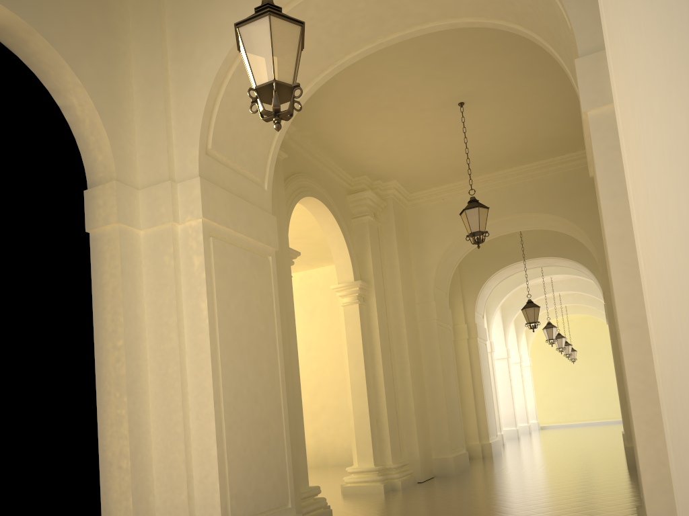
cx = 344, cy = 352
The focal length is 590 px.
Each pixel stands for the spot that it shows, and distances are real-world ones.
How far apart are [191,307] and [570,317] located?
34.1 meters

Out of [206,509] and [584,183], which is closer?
[206,509]

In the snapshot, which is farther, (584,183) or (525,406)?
(525,406)

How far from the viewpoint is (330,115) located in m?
10.0

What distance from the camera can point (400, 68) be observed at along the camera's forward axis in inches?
348

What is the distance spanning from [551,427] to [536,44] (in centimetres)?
2715

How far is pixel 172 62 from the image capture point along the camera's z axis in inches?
244

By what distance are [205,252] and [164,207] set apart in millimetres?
630

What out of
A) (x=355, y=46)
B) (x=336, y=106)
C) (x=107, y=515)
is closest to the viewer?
(x=107, y=515)

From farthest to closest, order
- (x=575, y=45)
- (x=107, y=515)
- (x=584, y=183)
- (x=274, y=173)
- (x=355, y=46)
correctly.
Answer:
1. (x=584, y=183)
2. (x=274, y=173)
3. (x=355, y=46)
4. (x=107, y=515)
5. (x=575, y=45)

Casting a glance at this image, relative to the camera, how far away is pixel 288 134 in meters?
10.3

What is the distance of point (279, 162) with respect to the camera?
9.22m

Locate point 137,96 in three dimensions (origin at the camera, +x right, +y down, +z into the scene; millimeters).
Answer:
(-2190, -2708, 6238)

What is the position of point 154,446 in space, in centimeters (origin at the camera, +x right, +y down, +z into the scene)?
(-188, 94, 582)

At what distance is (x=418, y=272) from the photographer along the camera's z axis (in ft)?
45.4

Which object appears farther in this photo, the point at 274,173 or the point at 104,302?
the point at 274,173

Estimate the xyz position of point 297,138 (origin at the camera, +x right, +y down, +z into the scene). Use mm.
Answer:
(-835, -3810, 10519)

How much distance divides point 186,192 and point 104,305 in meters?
1.39

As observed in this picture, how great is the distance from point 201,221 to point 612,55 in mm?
5073

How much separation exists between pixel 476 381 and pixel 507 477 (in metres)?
5.86

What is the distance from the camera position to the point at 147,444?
5779mm

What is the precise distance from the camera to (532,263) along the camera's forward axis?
17.8 meters

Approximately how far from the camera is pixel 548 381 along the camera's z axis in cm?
3778
